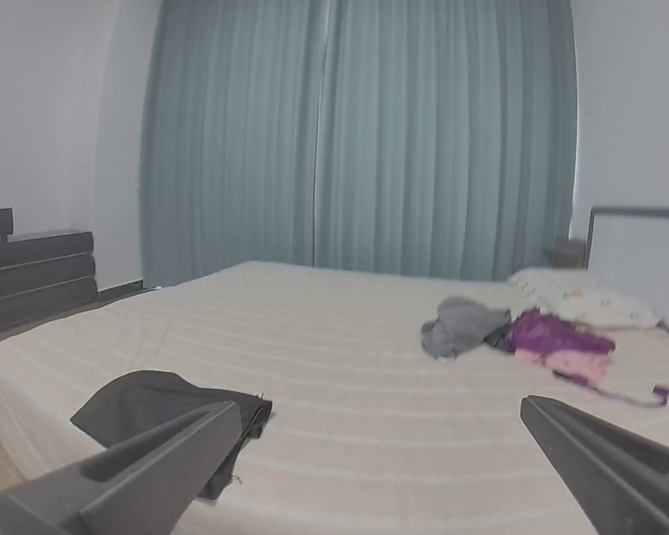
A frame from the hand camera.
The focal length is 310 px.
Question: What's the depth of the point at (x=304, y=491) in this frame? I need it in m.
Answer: 0.37 m.

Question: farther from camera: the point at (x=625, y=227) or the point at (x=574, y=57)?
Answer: The point at (x=574, y=57).

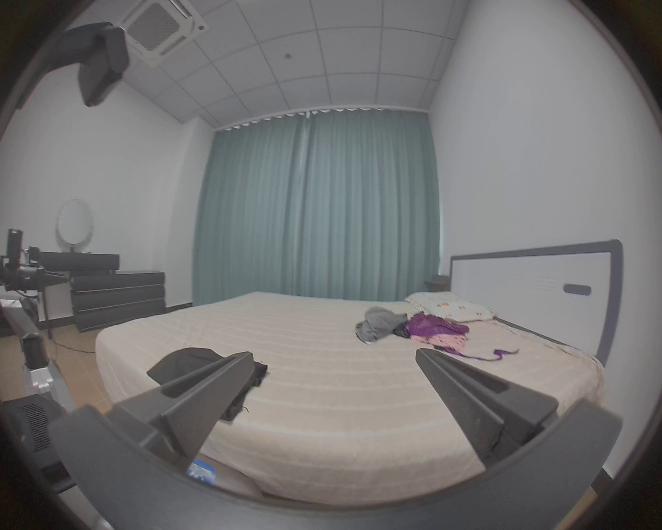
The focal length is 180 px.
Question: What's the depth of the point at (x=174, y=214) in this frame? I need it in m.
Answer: 1.86 m.

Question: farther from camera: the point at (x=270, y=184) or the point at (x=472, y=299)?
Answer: The point at (x=270, y=184).

